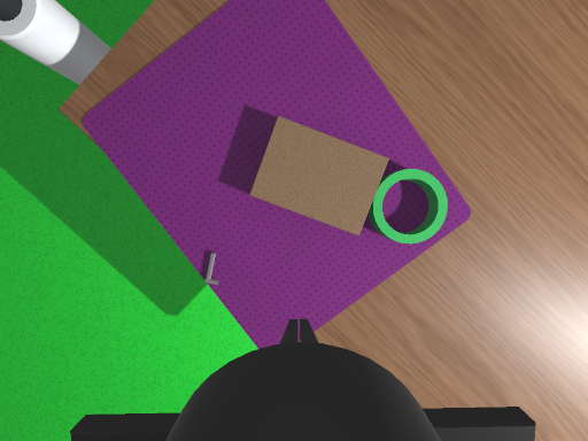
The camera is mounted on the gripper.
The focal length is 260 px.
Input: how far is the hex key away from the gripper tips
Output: around 26.5 cm
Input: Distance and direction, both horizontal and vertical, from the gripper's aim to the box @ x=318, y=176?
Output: 2.9 cm to the right and 9.5 cm up
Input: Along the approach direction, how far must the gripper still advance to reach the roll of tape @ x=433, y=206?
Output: around 23.3 cm
